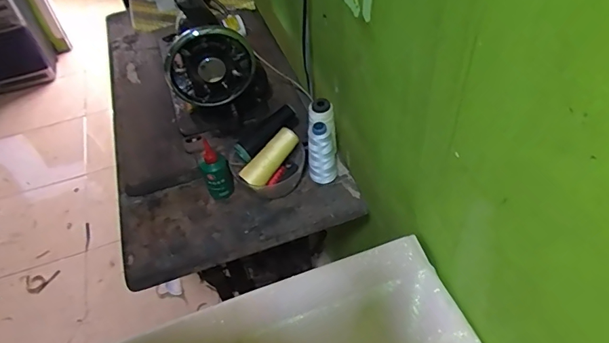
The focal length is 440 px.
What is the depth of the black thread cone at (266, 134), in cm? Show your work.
Opposite edges: (237, 155), (294, 110)
Actual span ≈ 11.9 cm
Apparent span = sqrt((294 - 237)^2 + (155 - 110)^2) = 73 px
Distance from the camera = focal length * actual span / apparent span = 440 * 11.9 / 73 = 71.7 cm
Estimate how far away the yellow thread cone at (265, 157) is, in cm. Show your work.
Opposite edges: (294, 132), (247, 183)
Actual span ≈ 11.2 cm
Apparent span = sqrt((294 - 247)^2 + (183 - 132)^2) = 69 px
Distance from the camera = focal length * actual span / apparent span = 440 * 11.2 / 69 = 71.4 cm
